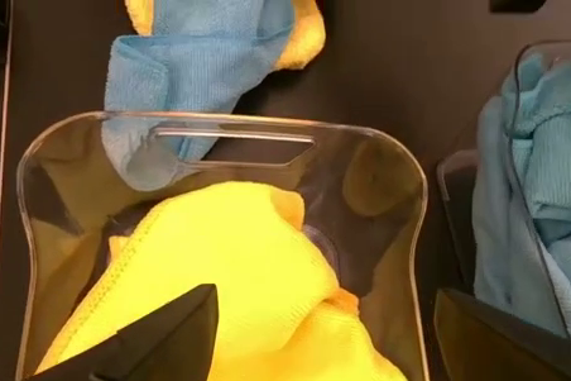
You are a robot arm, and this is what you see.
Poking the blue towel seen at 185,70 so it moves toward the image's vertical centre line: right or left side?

Left.

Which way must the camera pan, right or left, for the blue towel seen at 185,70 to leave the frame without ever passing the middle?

Right.

